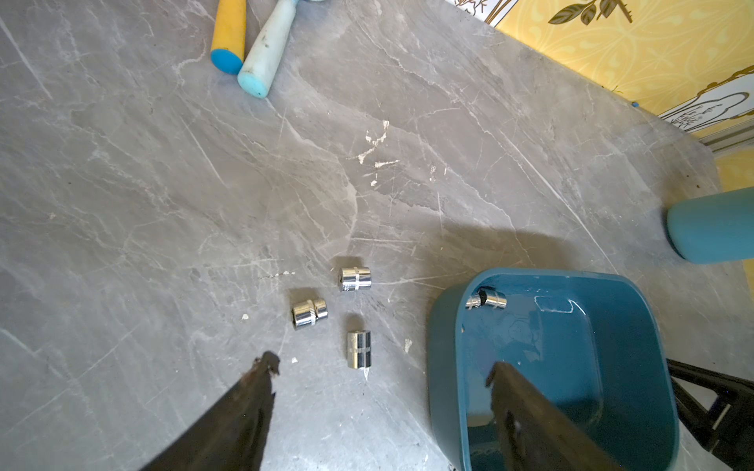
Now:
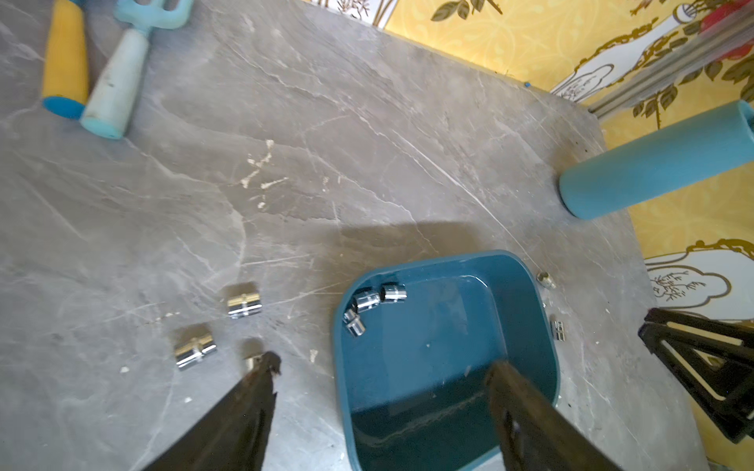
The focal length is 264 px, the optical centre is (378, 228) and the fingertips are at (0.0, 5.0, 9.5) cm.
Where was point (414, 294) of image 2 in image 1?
[511, 305]
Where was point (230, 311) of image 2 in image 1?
[343, 282]
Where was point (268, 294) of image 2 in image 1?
[373, 273]
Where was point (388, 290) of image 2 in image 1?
[490, 294]
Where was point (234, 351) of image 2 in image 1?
[338, 322]
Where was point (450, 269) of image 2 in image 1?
[550, 287]
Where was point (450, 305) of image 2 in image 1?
[543, 326]
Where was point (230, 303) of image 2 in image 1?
[344, 273]
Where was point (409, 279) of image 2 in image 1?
[507, 288]
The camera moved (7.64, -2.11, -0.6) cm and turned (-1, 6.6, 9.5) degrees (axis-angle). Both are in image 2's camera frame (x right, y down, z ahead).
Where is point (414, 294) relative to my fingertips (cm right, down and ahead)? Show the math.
In image 1: (511, 305)
Lens distortion: small
Corrected for the turn = (511, 305) rotated by (1, -6.6, -9.5) degrees = (484, 277)
Parallax in x = 484 − 414 = 70 px
Pixels from centre = 484 − 378 = 106 px
Depth = (focal length × move right − pixels from centre × move ahead) ÷ parallax = (264 × 7.64 − 106 × (-0.6)) ÷ 70 = (2016.96 − (-63.6)) ÷ 70 = 2080.56 ÷ 70 = 29.7 cm
Right of the camera ≈ 4.0 cm
Down from the camera ≈ 7.0 cm
Offset = (right, down, depth) − fingertips = (4.0, 7.0, 29.7) − (0.0, 5.0, 9.5) = (4.0, 2.0, 20.2) cm
Is that point where the fingertips would close? no
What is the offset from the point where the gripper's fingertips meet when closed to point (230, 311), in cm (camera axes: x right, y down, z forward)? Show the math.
In image 1: (343, 282)
Lens distortion: small
Corrected for the turn = (343, 282) rotated by (1, -6.6, -9.5) degrees = (321, 286)
Parallax in x = 321 − 230 = 91 px
Pixels from centre = 321 − 378 = -57 px
Depth = (focal length × move right − pixels from centre × move ahead) ÷ parallax = (264 × 7.64 − (-57) × (-0.6)) ÷ 91 = (2016.96 − 34.2) ÷ 91 = 1982.76 ÷ 91 = 21.8 cm
Right of the camera ≈ -12.2 cm
Down from the camera ≈ 6.5 cm
Offset = (right, down, depth) − fingertips = (-12.2, 6.5, 21.8) − (0.0, 5.0, 9.5) = (-12.2, 1.5, 12.3) cm
Is that point where the fingertips would close? no
